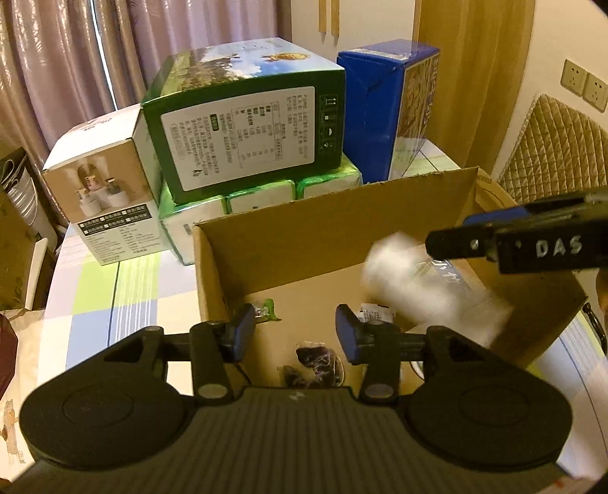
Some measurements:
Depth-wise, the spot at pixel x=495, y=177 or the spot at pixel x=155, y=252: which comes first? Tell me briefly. That would be the spot at pixel x=155, y=252.
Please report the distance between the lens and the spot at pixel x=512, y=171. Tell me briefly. Its depth is about 695 millimeters.
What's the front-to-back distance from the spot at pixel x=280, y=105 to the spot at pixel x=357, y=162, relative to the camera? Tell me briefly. 149 millimeters.
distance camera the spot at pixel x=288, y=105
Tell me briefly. Close to 255 millimeters.
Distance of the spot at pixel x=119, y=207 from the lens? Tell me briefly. It's 303 millimeters away.
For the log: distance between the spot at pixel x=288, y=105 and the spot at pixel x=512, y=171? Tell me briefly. 830 millimeters
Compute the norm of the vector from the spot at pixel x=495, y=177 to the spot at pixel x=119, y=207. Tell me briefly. Close to 1084 millimeters.
